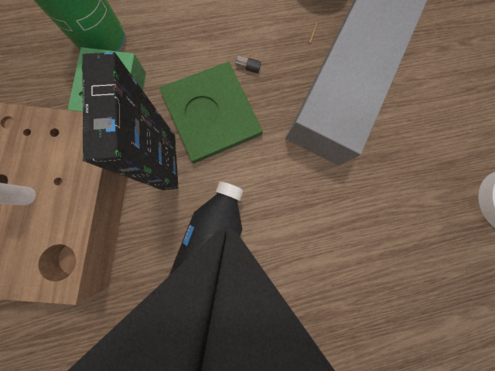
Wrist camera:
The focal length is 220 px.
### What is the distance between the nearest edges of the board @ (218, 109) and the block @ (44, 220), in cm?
~5 centimeters

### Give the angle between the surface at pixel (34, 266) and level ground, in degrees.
~1 deg

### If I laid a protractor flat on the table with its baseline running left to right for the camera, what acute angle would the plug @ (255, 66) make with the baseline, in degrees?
~15 deg

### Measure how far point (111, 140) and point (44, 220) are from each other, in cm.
~15 centimeters

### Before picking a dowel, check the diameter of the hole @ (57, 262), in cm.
~3 centimeters

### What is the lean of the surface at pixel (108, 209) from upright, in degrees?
~0 deg

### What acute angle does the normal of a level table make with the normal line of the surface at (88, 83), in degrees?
~0 deg

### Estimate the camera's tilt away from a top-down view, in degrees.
~9 deg

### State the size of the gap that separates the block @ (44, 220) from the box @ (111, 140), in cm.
~3 centimeters

